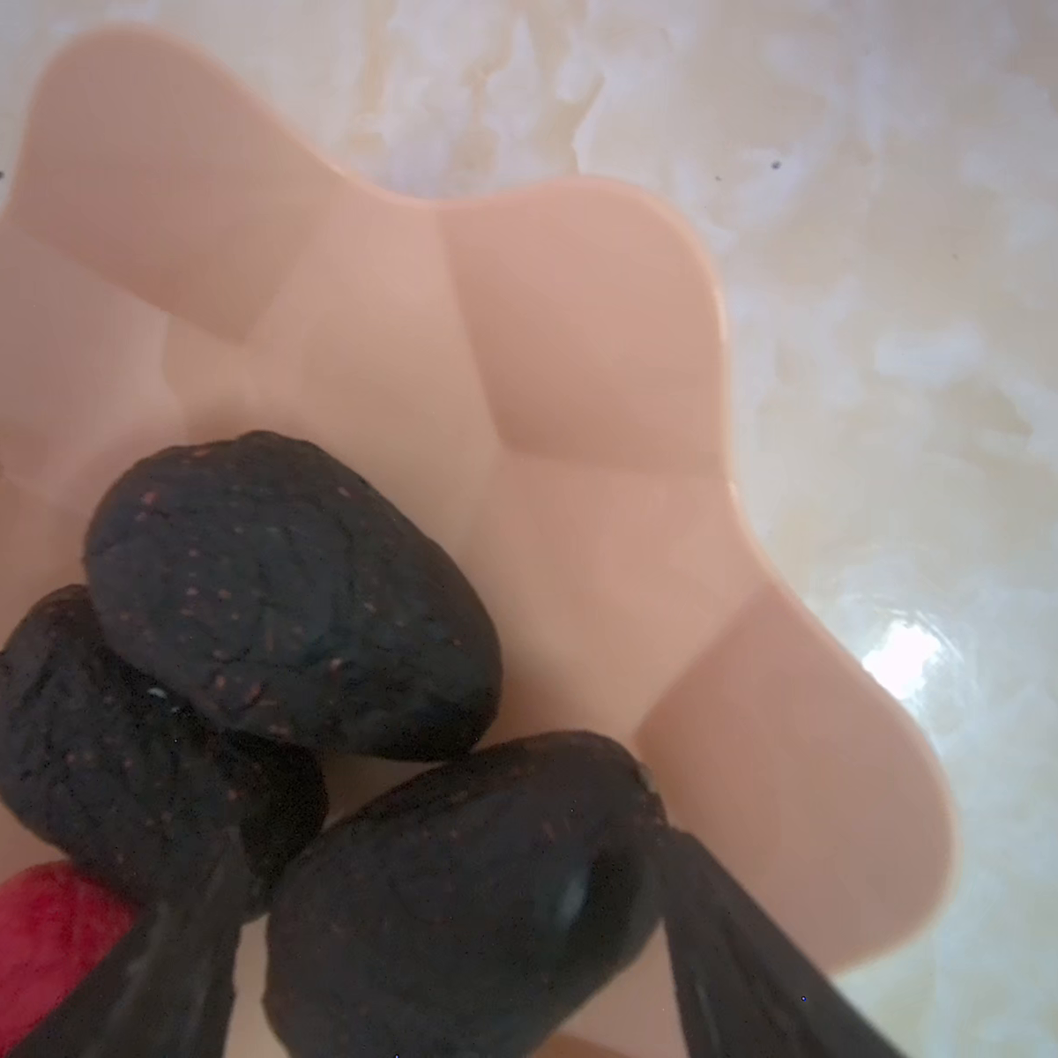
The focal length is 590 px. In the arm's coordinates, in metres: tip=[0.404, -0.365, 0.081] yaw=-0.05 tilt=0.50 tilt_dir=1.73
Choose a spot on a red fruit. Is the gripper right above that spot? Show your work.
Red fruit: pixel (39, 931)
Where the gripper would land: (452, 842)
Error right in the picture ≈ -0.081 m
Error up in the picture ≈ -0.022 m
Picture right, in the arm's axes = (cos(yaw), sin(yaw)) = (cos(-0.05), sin(-0.05)) = (0.999, -0.050)
Picture up, in the arm's axes = (-sin(yaw), cos(yaw)) = (0.050, 0.999)
Move = error right × picture right + error up × picture up = -0.081 × (0.999, -0.050) + (-0.022) × (0.050, 0.999) = (-0.082, -0.018) m
New position = tip + move = (0.404, -0.365) + (-0.082, -0.018) = (0.322, -0.383) m
Length of the move = √((-0.082)² + (-0.018)²) = 0.084 m
Lined up (within 0.02 m)? 0.084 ≥ 0.02, so no
